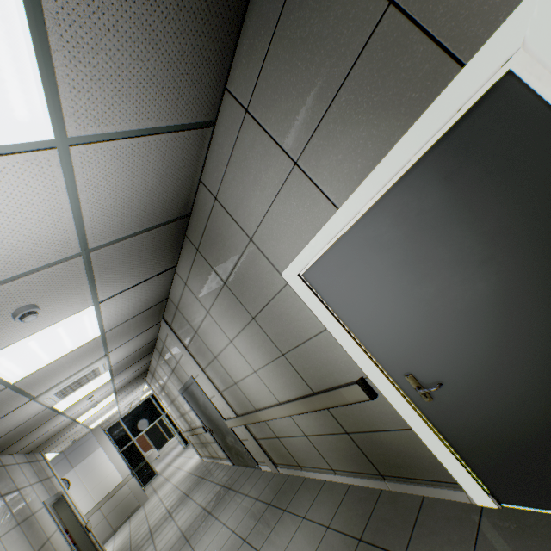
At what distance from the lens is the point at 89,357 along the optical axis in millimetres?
4047

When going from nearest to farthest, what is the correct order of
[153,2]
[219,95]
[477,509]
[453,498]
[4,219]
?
[153,2], [4,219], [219,95], [477,509], [453,498]

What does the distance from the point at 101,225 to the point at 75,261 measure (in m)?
0.39

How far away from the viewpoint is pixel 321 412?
288 cm

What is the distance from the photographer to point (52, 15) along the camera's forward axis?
1.00 meters

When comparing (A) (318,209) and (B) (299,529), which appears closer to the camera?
(A) (318,209)

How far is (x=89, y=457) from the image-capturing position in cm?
1007

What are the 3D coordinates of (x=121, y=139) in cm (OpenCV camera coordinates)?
(-89, -79, 159)

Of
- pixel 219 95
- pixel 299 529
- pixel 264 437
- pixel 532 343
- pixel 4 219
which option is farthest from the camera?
pixel 264 437

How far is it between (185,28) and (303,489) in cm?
475

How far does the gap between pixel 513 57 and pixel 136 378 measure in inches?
368

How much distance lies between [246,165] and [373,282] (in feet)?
3.98

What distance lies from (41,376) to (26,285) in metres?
2.19

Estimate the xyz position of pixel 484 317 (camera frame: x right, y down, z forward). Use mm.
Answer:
(1055, 211, 1392)

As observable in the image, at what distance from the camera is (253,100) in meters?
1.72

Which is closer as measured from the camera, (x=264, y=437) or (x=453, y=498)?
(x=453, y=498)

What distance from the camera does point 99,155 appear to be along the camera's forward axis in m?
1.57

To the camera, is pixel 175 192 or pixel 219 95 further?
pixel 175 192

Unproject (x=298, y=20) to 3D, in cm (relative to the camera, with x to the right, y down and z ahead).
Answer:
(11, -125, 135)

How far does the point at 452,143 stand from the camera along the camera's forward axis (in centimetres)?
116

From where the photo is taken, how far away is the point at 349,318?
200 centimetres

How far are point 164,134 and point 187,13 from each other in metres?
0.65

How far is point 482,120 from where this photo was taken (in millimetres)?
1072
